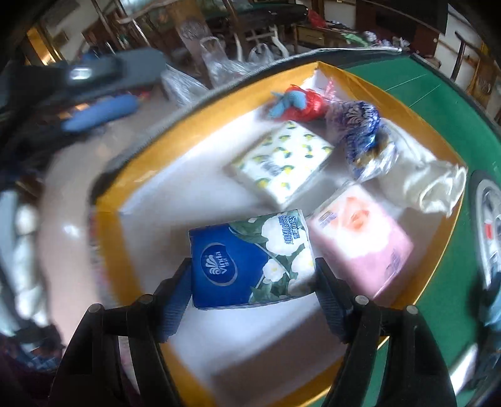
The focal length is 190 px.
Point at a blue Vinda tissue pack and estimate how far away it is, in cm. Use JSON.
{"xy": [250, 260], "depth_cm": 9.8}
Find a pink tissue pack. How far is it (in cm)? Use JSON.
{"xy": [360, 241], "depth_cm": 10.6}
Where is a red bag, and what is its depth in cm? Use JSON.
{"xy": [315, 107], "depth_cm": 16.0}
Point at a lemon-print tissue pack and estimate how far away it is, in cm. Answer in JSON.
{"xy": [282, 160], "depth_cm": 14.1}
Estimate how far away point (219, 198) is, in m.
0.159
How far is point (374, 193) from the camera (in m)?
0.138
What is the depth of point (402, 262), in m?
0.098
